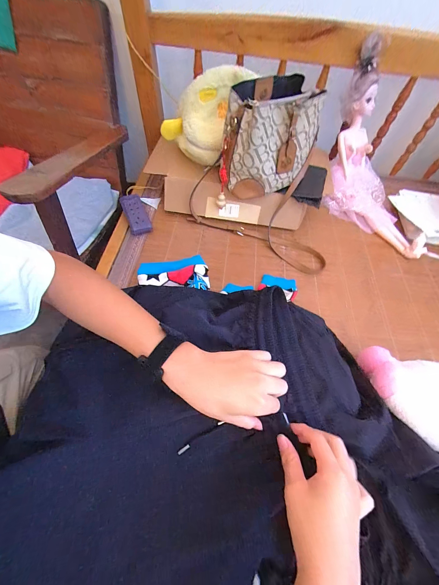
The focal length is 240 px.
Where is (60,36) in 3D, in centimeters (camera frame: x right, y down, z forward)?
(-42.3, -68.1, 64.7)

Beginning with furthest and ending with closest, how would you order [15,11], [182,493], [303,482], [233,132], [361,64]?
[15,11] > [361,64] > [233,132] > [182,493] > [303,482]

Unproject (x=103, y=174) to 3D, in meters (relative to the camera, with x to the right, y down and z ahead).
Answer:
(-0.387, -0.393, 0.809)

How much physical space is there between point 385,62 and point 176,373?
852 mm

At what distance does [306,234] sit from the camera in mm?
649

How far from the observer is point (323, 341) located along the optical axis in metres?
0.360

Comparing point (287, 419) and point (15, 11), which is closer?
point (287, 419)

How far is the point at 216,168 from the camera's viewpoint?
0.573 metres

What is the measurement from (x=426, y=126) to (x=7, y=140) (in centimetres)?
131.3

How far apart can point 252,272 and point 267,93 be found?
1.305ft

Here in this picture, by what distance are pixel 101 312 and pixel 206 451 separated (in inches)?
9.48

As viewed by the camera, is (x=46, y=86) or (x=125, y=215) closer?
(x=125, y=215)

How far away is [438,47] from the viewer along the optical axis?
0.587 meters

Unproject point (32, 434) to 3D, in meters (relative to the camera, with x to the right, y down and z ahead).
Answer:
(-0.274, 0.208, 0.355)

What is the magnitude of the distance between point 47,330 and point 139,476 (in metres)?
0.677

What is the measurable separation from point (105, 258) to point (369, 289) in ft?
2.039

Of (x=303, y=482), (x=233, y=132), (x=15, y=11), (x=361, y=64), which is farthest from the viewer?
(x=15, y=11)

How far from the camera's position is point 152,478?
0.334 metres

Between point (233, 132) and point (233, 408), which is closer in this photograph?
point (233, 408)

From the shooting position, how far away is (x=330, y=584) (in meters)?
0.202

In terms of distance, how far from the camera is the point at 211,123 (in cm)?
59.0

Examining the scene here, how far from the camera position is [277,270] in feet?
1.923

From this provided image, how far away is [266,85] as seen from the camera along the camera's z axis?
52.2 cm
